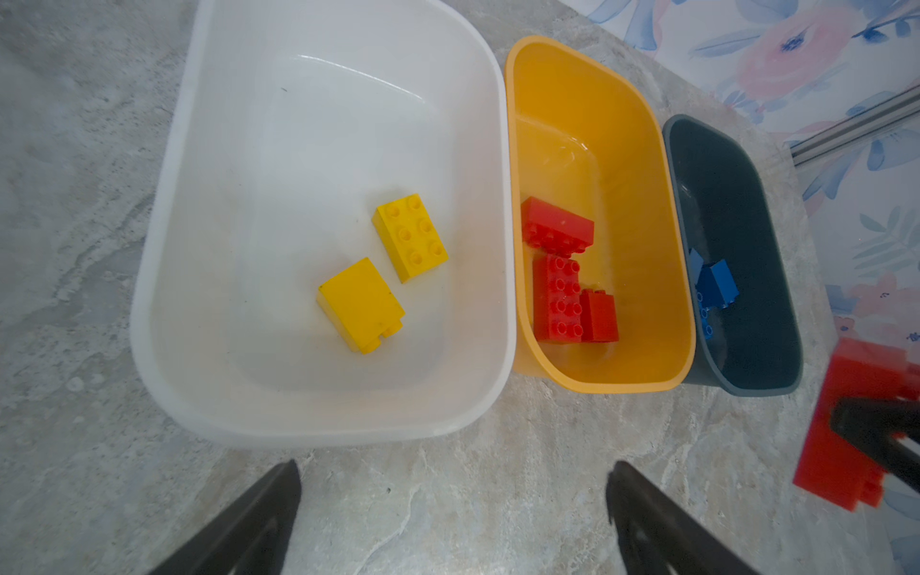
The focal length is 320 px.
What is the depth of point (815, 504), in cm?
38.3
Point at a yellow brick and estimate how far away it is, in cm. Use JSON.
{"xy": [404, 224], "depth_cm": 21.2}
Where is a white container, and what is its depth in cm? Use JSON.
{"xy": [340, 109], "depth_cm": 23.0}
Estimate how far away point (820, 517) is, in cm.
38.2
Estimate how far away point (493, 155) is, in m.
0.21
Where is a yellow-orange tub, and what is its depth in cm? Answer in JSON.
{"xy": [589, 160], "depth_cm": 32.9}
